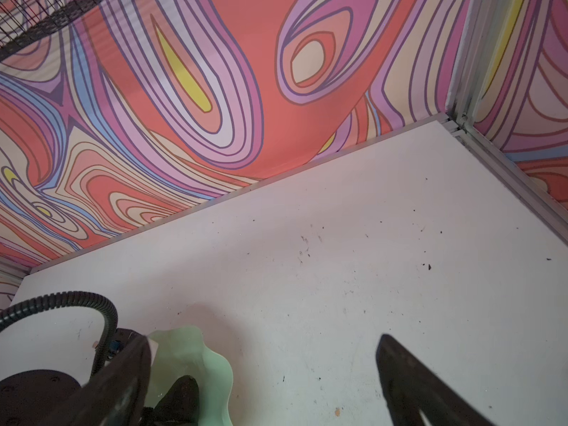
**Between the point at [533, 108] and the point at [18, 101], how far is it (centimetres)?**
81.9

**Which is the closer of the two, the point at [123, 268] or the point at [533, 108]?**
point at [533, 108]

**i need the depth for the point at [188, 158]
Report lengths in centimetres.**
49.6

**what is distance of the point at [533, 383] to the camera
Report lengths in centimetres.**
26.8

